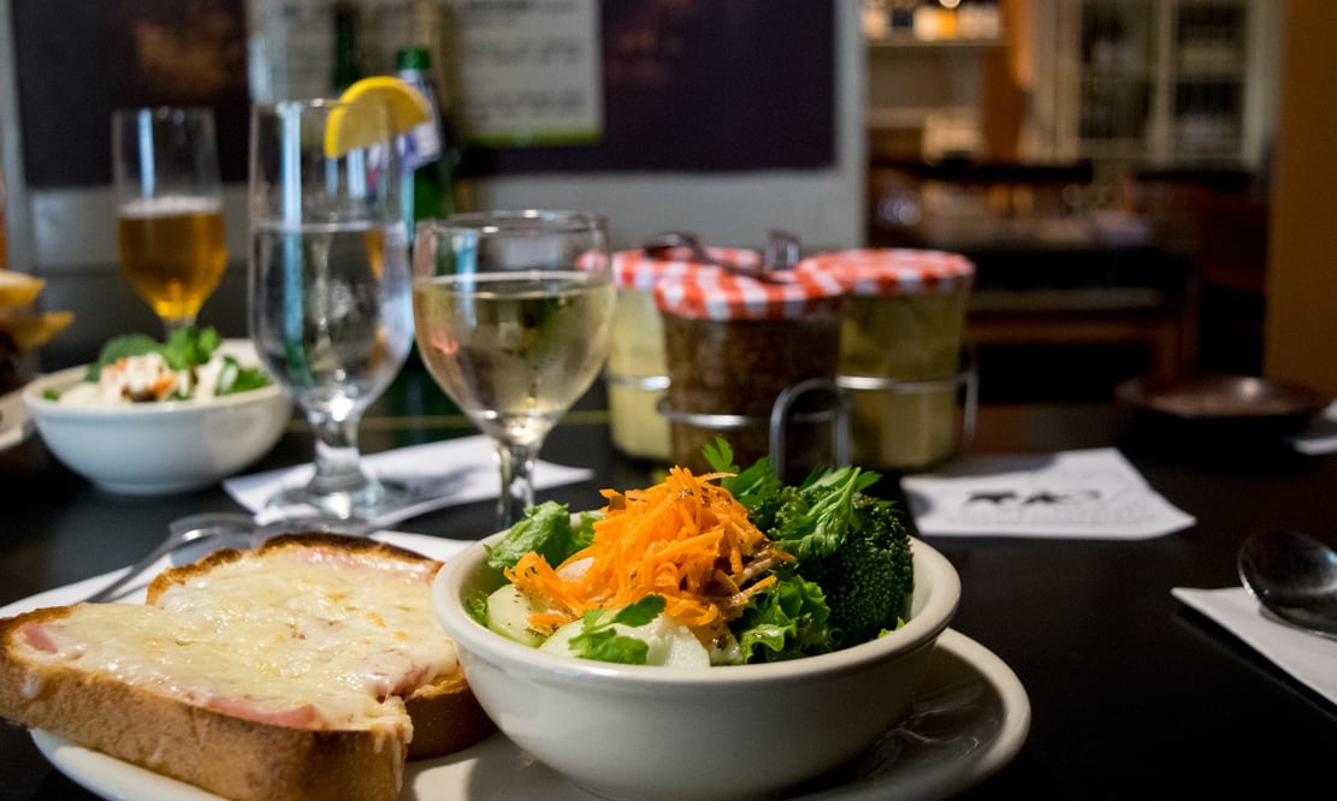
How far from the paper napkin at (x=413, y=470) is the shredded carrot at (x=657, y=558)?
About 15.6 inches.
How far from the white bowl in background at (x=159, y=433) is the wine glass at (x=329, y=282)?
About 4.4 inches.
Need the glass jar at (x=903, y=354)'s length.
About 4.3 inches.
Which of these is bigger in the real scene: the wine glass at (x=329, y=282) or the white bowl in background at (x=159, y=433)?
The wine glass.
